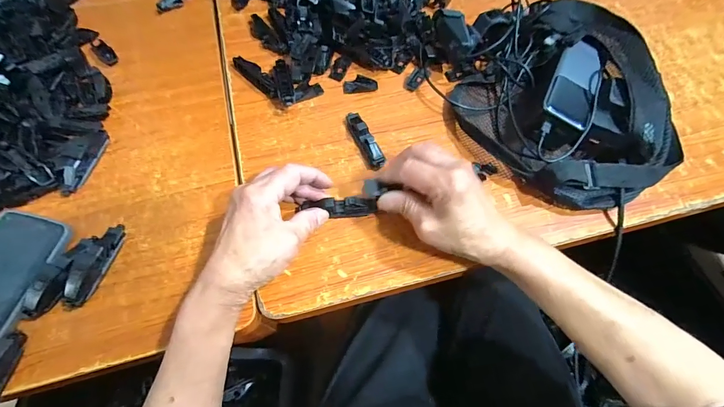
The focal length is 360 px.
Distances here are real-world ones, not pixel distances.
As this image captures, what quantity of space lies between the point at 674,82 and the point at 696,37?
11.7 centimetres

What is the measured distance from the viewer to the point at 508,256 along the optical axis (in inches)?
11.81

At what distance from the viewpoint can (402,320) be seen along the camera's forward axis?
421 mm

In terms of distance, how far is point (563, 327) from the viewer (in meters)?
0.305

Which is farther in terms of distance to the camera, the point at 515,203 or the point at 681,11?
the point at 681,11

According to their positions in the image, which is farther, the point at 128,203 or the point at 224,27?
the point at 224,27

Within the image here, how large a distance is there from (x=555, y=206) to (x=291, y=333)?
1.406 ft

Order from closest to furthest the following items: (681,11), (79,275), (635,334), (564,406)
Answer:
(635,334)
(79,275)
(564,406)
(681,11)

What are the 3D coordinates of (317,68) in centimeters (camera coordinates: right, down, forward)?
(-5.6, -17.1, 45.2)

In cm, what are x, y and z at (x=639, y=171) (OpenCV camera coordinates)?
(28.9, -3.4, 37.1)

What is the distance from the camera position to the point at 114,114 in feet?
1.400

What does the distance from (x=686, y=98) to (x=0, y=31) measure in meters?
0.866

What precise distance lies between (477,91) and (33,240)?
525mm

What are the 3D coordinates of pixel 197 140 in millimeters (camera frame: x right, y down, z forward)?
(-192, -74, 417)

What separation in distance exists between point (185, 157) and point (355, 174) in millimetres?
196

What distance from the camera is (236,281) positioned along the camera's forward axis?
0.953 ft

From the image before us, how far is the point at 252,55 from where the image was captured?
0.475 meters

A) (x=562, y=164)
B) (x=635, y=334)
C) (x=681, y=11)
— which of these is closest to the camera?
(x=635, y=334)

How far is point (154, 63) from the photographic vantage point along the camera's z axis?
473 mm

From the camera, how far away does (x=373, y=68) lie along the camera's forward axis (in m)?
0.472

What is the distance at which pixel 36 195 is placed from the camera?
1.259ft

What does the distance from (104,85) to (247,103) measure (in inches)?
7.05
